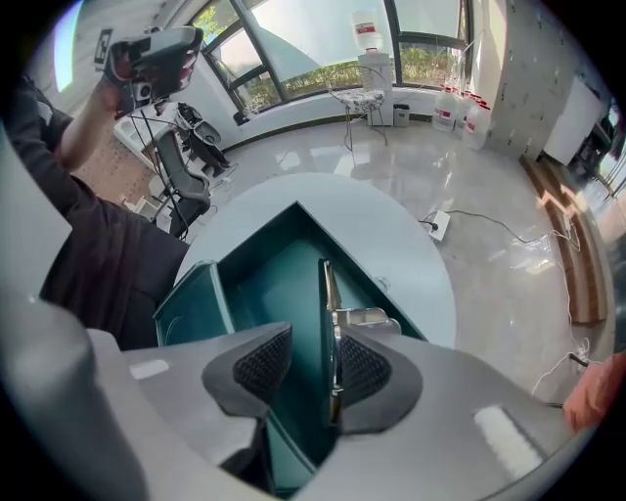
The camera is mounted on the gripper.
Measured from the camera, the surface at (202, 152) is 2.04 metres away.
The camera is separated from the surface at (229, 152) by 2.71 metres.
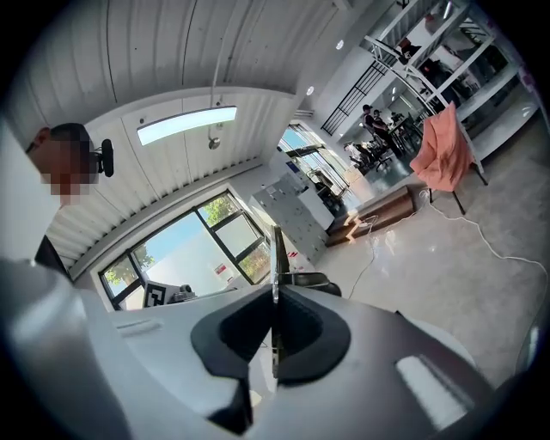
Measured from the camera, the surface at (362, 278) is 1.20 metres away.
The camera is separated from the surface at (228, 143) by 2.20 metres.
